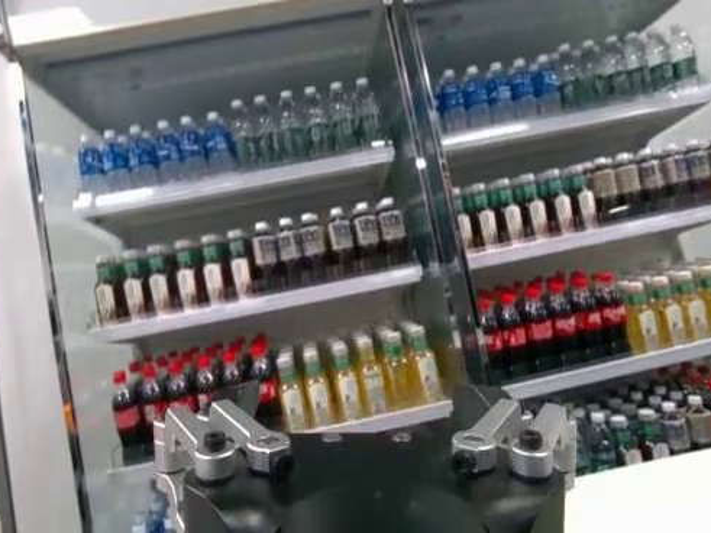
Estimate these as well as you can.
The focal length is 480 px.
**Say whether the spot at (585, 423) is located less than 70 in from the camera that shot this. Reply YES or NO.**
YES.

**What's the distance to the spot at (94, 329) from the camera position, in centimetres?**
Approx. 120.1 cm.

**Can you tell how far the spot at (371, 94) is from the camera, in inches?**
Approx. 55.1 in.

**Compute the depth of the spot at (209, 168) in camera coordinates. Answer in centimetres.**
Approx. 136.1 cm.

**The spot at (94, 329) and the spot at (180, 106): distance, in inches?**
Approx. 28.9 in.

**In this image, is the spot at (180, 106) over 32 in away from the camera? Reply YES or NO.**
YES.

